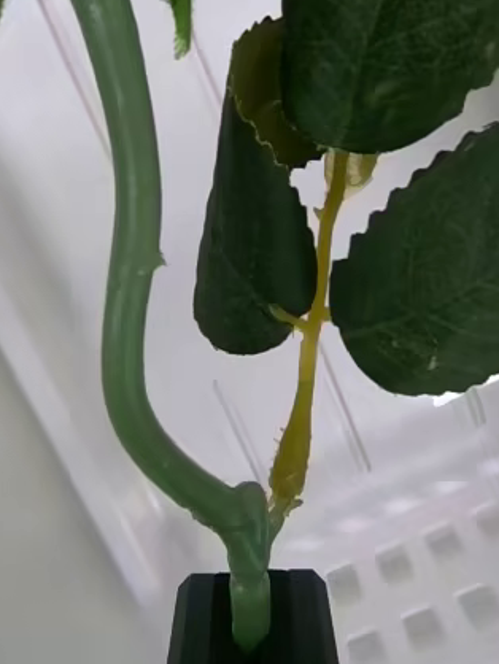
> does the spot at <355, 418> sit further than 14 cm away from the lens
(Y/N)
Y
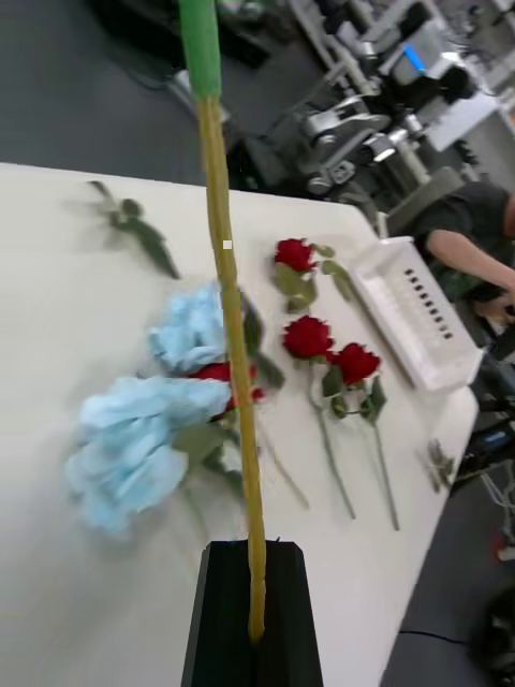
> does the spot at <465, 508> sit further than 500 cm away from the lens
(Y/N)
N
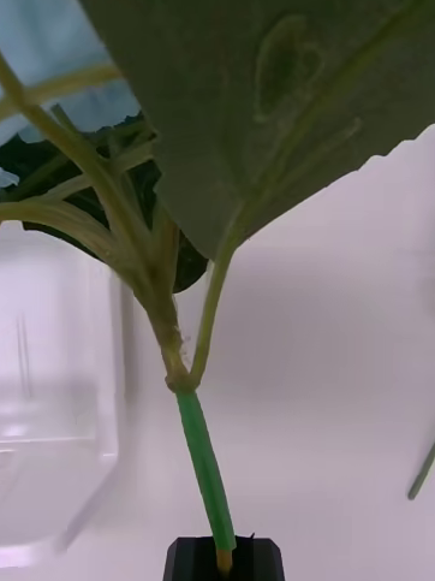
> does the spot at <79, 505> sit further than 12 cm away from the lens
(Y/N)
Y
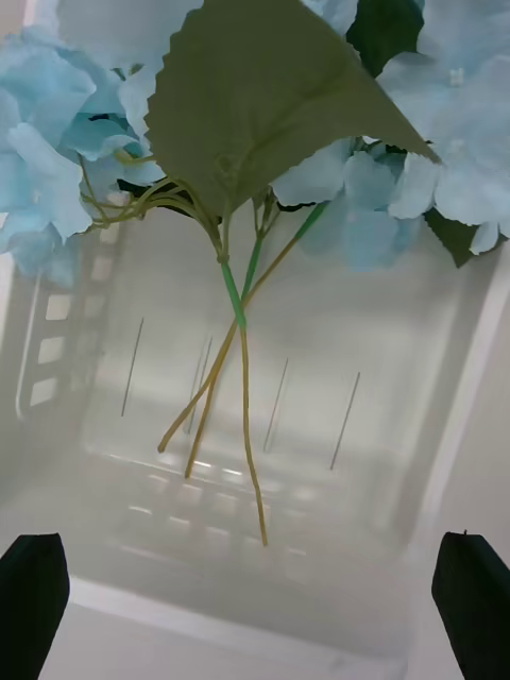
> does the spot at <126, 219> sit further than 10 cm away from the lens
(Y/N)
Y
